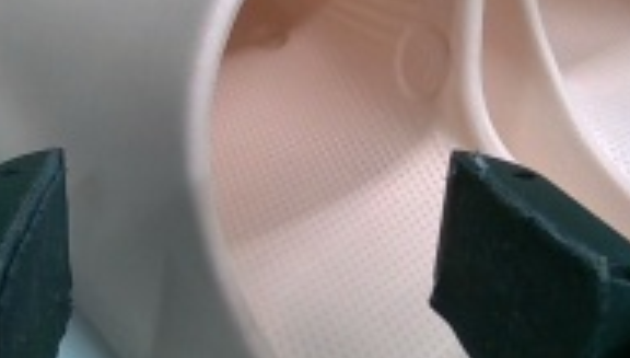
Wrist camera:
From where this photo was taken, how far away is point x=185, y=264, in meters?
0.113
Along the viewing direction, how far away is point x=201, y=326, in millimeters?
114
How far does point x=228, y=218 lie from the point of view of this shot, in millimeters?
141
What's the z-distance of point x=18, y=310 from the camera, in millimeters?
70
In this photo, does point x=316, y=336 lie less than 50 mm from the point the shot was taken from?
no
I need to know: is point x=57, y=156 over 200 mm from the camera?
no
